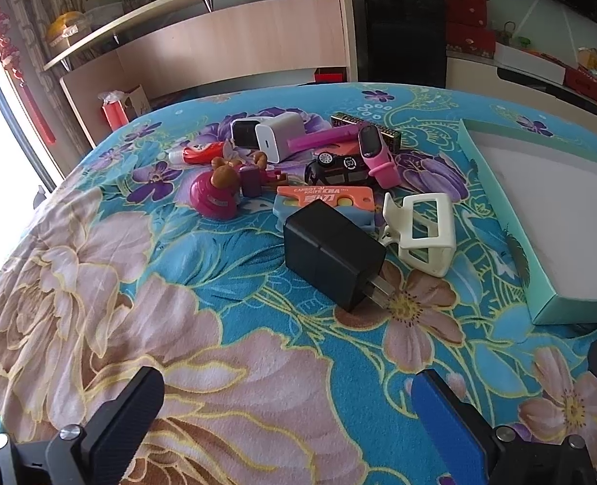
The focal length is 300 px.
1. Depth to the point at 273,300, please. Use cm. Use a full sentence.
The point at 273,300 sits 17.3 cm from the camera.
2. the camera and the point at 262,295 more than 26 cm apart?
Nope.
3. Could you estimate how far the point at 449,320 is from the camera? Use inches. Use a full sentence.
The depth of the point at 449,320 is 6.0 in.
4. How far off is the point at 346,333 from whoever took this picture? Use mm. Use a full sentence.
Seen from the camera, the point at 346,333 lies at a depth of 154 mm.
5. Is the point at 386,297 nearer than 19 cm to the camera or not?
Yep.
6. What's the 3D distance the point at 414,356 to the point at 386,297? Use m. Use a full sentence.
From the point at 414,356 to the point at 386,297 it is 0.035 m.
